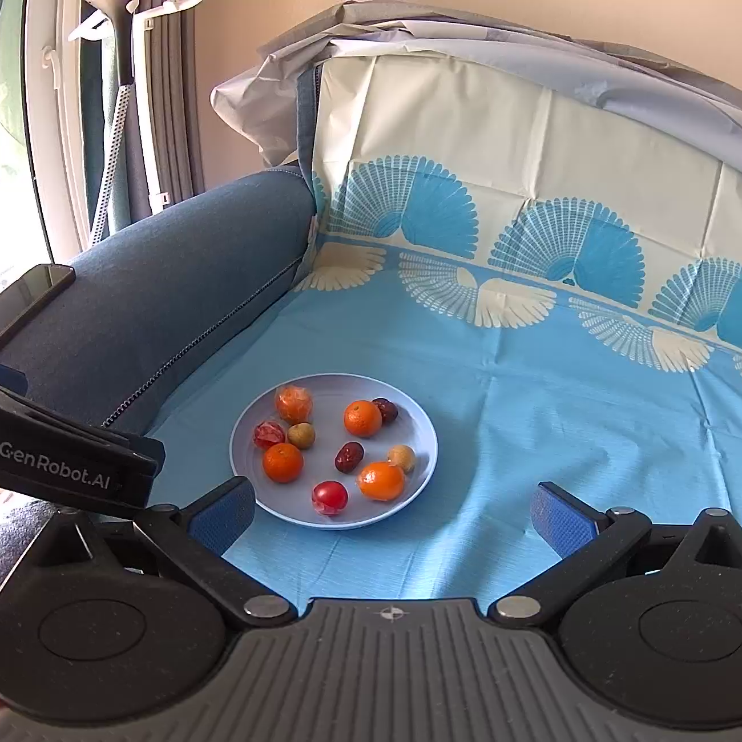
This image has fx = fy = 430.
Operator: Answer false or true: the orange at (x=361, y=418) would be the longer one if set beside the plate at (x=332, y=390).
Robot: False.
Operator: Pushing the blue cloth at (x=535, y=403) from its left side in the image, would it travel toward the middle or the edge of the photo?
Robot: The edge.
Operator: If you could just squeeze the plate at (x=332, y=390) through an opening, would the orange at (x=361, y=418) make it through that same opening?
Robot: Yes.
